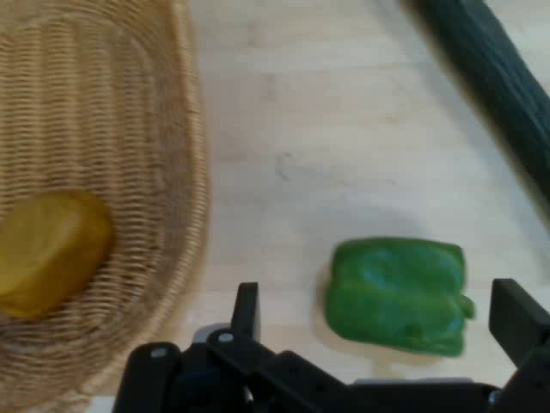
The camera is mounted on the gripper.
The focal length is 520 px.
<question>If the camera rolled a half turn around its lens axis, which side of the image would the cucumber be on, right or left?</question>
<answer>left</answer>
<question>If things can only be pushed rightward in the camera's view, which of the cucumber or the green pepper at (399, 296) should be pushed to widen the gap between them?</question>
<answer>the cucumber</answer>
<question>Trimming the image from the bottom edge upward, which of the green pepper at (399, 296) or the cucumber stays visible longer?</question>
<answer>the cucumber</answer>
